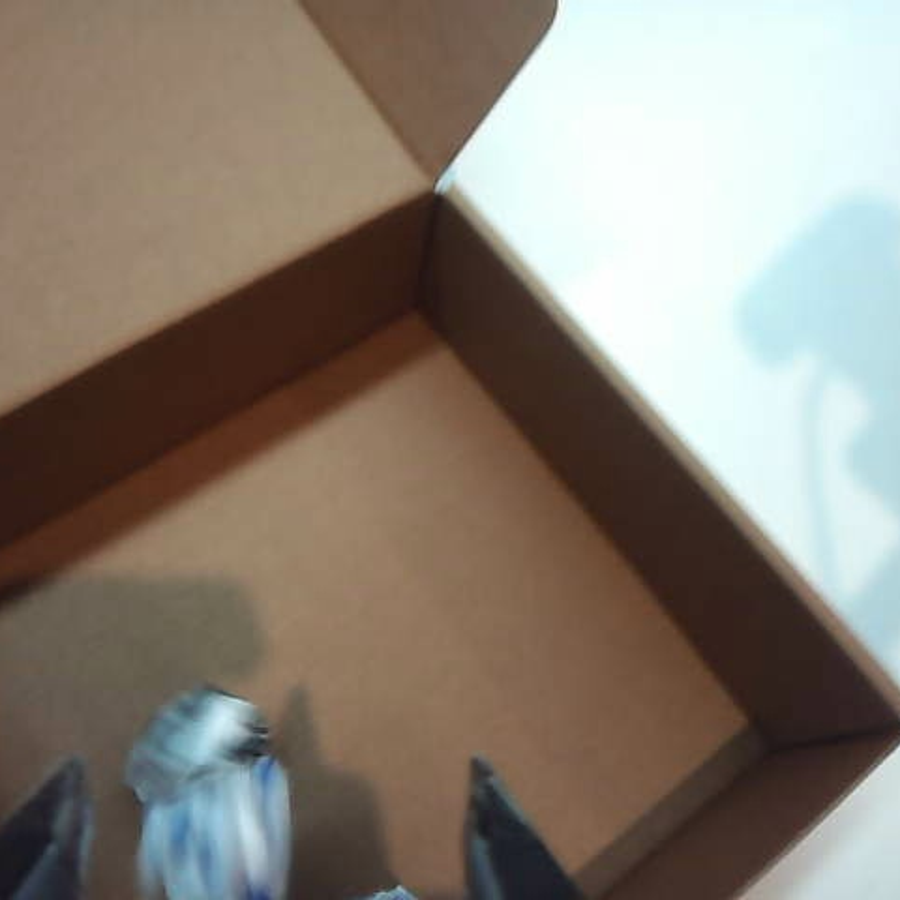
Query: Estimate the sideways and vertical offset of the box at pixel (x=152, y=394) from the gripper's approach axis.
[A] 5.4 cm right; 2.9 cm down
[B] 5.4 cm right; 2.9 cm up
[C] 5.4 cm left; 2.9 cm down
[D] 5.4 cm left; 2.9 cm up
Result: C
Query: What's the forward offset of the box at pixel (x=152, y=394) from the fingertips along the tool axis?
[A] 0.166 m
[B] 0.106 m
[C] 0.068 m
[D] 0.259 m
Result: A
